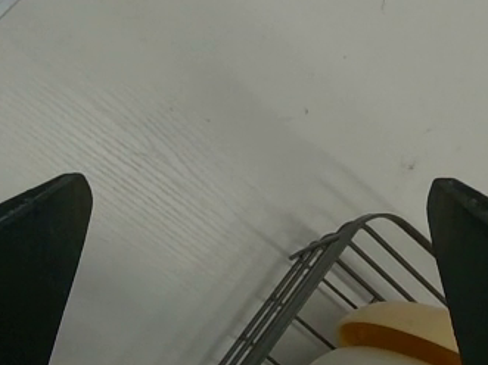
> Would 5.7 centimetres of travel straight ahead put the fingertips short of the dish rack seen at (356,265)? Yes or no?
yes
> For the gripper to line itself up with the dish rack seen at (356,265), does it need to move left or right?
right
